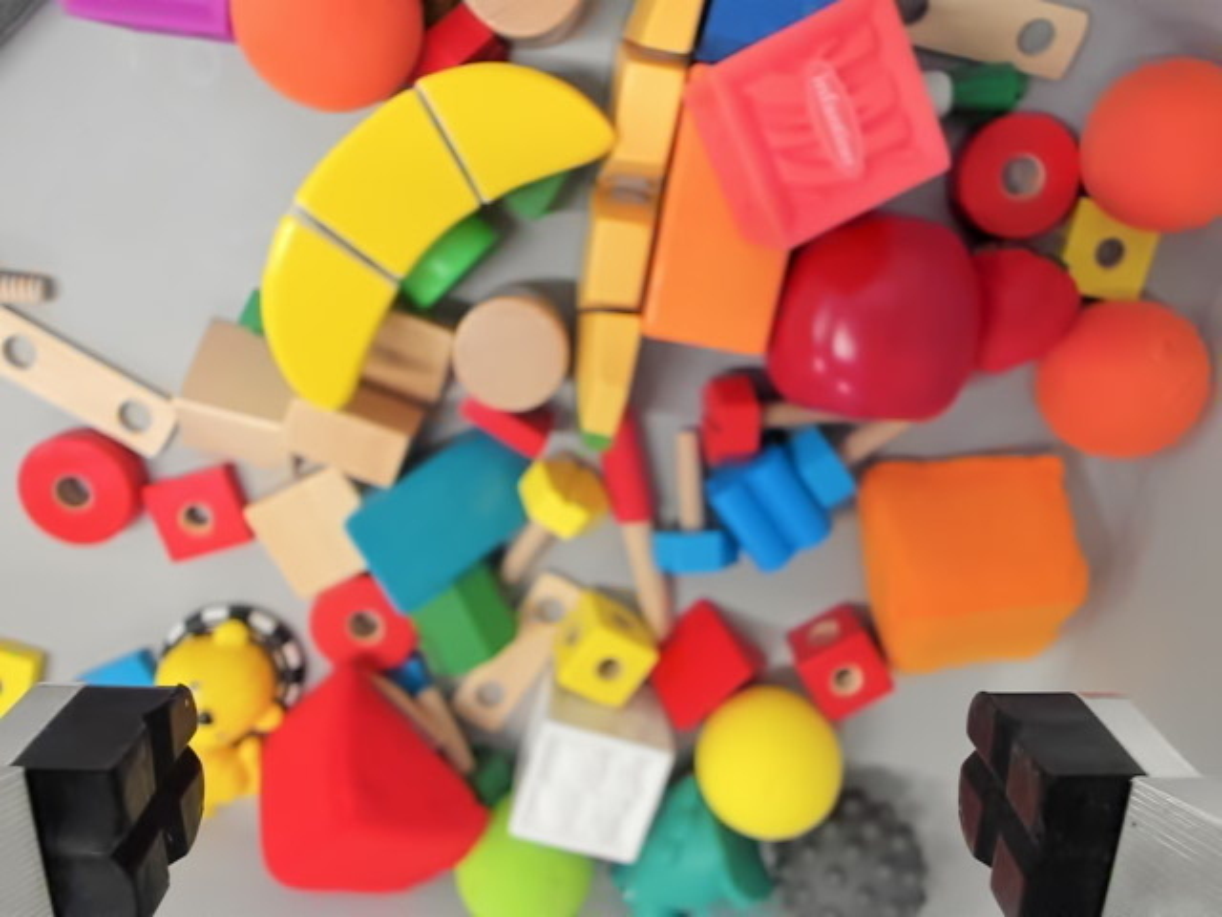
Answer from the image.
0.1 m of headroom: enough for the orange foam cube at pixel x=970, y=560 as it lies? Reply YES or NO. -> YES
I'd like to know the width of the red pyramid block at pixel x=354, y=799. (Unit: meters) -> 0.082
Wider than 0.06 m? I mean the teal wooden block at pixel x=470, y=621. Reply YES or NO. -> NO
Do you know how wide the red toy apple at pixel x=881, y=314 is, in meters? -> 0.070
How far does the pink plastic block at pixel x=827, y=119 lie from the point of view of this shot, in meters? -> 0.275
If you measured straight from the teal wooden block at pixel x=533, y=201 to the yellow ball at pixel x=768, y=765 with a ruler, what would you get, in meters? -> 0.242
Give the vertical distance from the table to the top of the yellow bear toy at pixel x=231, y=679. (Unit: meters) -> 0.038
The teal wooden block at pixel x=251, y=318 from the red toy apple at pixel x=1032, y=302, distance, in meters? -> 0.289
